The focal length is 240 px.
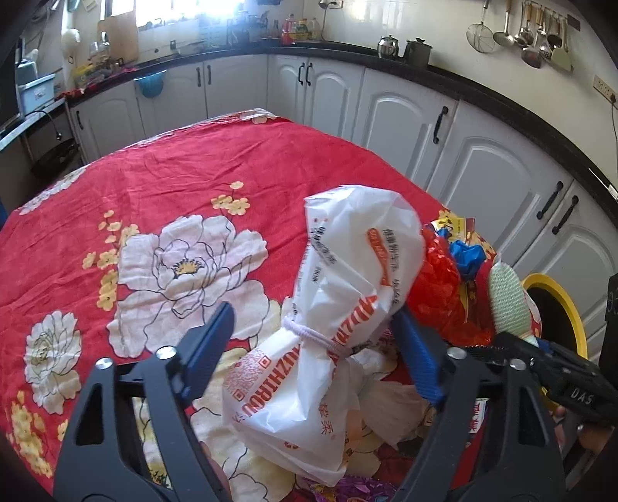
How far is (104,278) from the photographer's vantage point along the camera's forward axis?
16.9 centimetres

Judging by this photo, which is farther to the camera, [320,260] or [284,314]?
[284,314]

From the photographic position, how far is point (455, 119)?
0.523m

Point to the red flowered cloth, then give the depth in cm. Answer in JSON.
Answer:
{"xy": [174, 185], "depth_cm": 27.9}

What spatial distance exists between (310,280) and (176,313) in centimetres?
13.1

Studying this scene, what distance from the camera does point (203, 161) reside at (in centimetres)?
32.5

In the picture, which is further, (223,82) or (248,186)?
(223,82)

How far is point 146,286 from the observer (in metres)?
0.173

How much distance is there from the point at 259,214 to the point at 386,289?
187 millimetres

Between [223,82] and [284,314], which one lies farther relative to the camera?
[223,82]

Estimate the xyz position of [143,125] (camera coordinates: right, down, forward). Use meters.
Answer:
(-0.953, -0.698, 0.999)

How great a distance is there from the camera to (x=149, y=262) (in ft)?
0.623

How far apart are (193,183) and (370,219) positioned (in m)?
0.268

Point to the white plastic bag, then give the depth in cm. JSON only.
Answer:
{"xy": [328, 332], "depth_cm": 9.3}

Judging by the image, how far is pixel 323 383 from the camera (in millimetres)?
85

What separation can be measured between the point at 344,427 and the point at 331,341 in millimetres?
44

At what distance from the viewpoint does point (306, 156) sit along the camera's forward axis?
34.2 cm

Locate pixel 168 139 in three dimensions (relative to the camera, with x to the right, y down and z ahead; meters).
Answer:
(-0.285, -0.215, 0.387)

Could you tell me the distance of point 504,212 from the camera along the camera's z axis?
50.1 centimetres
